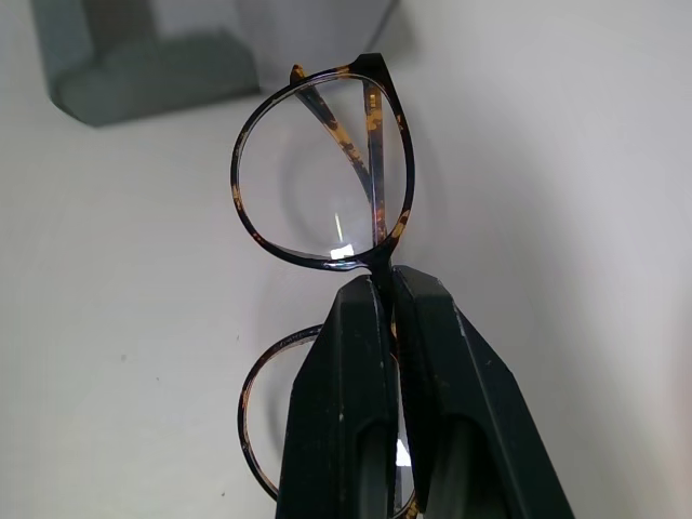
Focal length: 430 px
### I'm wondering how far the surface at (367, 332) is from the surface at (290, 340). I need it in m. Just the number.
0.060

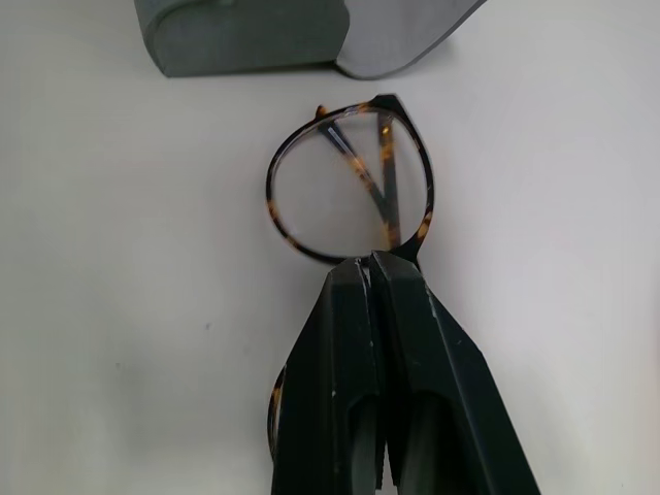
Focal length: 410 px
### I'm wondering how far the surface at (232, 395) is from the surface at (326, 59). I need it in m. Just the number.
0.108

